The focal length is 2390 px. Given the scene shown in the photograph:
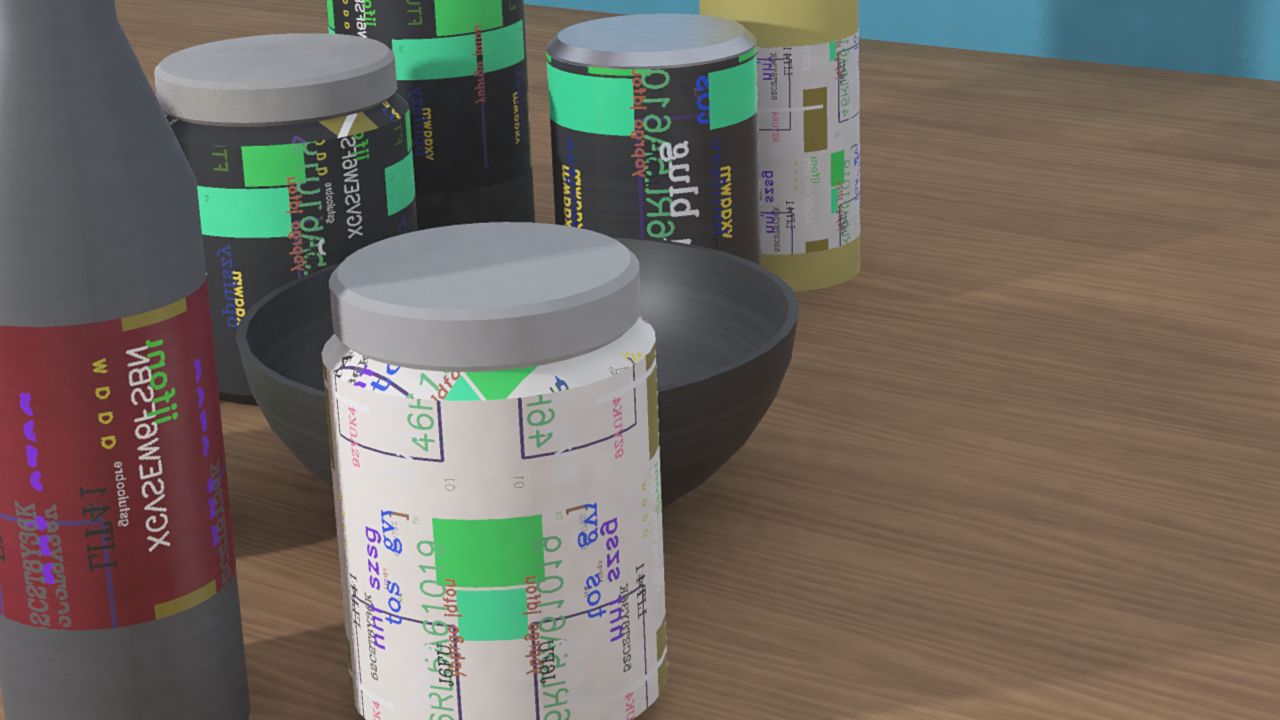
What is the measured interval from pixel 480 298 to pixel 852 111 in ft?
1.279

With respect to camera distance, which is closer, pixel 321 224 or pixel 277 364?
pixel 277 364

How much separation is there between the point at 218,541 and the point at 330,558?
11.8 centimetres

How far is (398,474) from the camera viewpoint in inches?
21.63

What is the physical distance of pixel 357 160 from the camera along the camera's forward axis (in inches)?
31.16

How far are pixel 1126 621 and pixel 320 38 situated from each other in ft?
1.197

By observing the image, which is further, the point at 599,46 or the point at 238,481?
the point at 599,46

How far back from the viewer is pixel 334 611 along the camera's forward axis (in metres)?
0.659

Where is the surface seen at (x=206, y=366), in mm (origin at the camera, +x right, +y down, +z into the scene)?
(-102, 2, 565)

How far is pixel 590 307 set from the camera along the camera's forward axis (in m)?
0.545

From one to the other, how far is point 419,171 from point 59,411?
15.06 inches

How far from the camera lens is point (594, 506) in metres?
0.555

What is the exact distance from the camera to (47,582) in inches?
21.95

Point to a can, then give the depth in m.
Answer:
(657, 130), 0.815 m

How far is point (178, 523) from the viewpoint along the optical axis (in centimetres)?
56.2

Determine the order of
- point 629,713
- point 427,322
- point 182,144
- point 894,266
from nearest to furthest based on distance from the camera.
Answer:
point 427,322 → point 629,713 → point 182,144 → point 894,266

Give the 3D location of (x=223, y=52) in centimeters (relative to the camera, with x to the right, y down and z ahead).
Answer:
(-14.3, -10.6, 82.3)

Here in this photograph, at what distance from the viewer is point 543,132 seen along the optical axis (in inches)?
45.92
